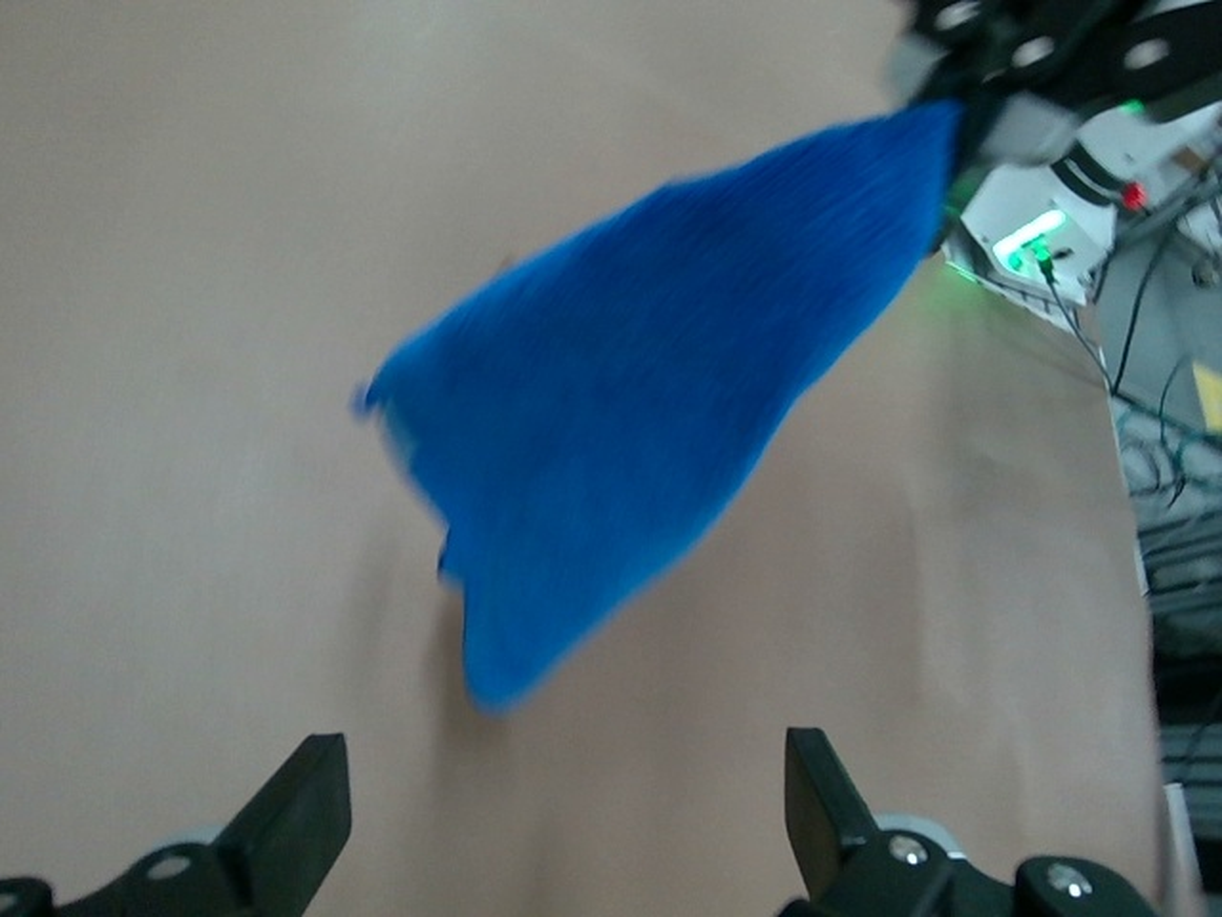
Wider than 3 inches? I mean the towel. Return a boolean.
true
Need to know how long the towel is before moving on. Give it in inches. Digits only.
8.3
